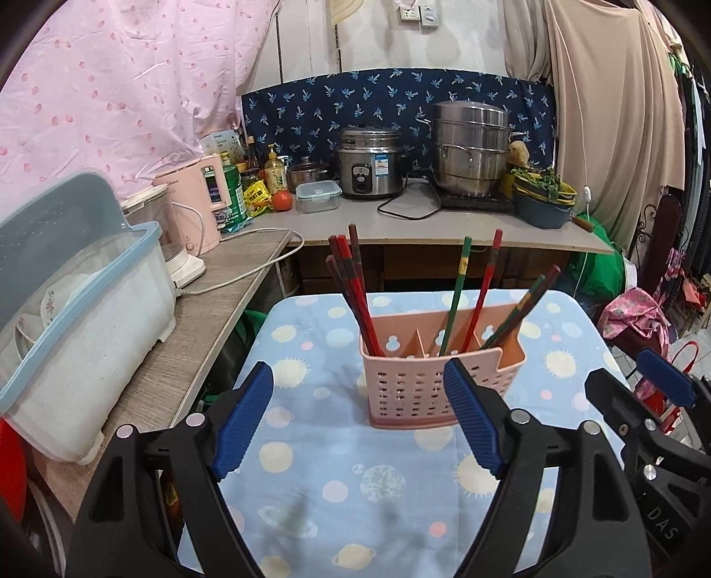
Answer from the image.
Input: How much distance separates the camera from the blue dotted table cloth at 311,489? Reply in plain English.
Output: I'd say 255 mm.
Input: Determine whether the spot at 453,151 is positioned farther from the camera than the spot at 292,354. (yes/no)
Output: yes
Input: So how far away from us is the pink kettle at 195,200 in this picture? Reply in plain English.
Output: About 579 mm.
